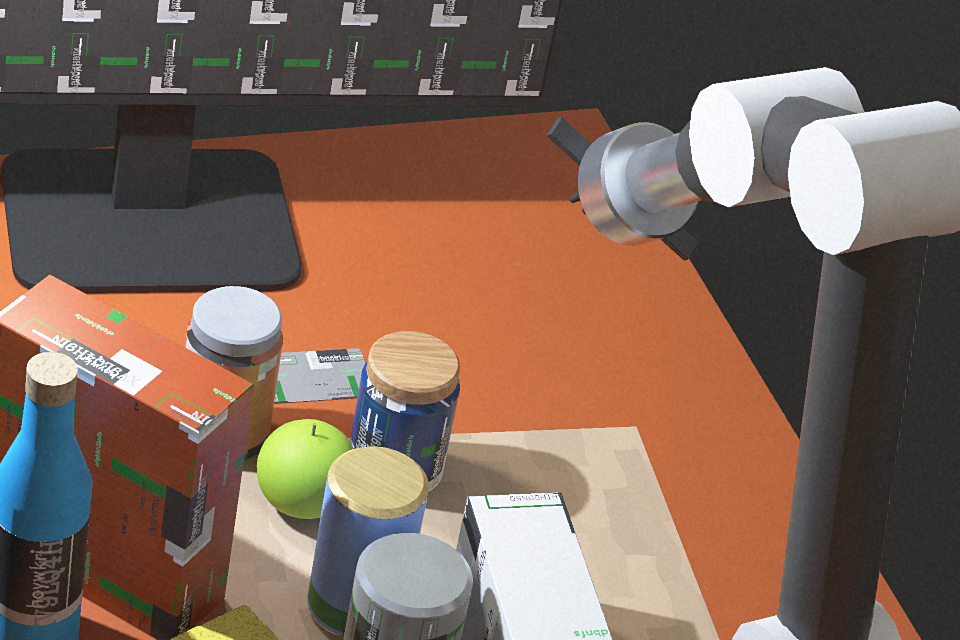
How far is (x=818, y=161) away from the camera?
150.1cm

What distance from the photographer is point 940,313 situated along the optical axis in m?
3.352

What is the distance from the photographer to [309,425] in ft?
6.052

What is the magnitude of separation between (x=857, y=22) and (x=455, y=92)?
6.195ft

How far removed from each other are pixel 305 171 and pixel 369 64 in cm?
17.3

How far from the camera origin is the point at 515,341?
2048 millimetres

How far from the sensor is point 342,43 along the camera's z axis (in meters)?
2.007

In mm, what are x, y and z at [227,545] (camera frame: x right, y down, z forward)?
(-165, 148, 1756)

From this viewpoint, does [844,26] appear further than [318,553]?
Yes

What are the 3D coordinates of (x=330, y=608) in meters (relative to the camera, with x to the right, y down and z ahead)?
(-0.099, 0.190, 1.769)

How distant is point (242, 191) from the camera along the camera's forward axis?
6.958 ft

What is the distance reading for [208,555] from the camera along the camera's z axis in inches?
68.28

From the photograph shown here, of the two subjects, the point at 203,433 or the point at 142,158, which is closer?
the point at 203,433

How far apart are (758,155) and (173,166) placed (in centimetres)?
60.4

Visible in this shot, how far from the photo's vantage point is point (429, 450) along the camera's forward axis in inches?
73.43

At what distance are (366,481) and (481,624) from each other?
12.2cm
